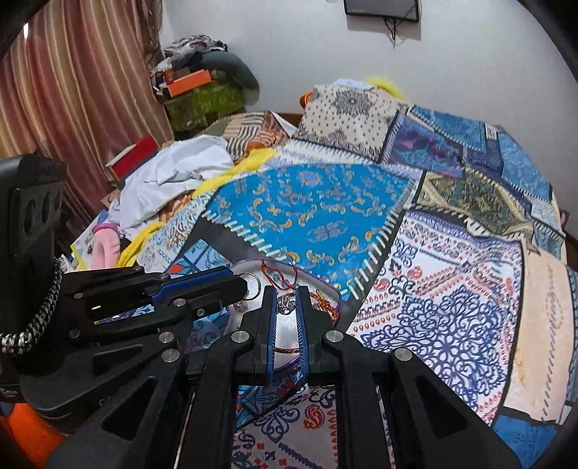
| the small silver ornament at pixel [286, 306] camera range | 171 millimetres. |
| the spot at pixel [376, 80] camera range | 984 millimetres. |
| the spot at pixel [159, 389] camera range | 50 millimetres. |
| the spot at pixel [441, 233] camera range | 208 millimetres. |
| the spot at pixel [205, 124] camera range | 1278 millimetres. |
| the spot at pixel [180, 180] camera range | 624 millimetres. |
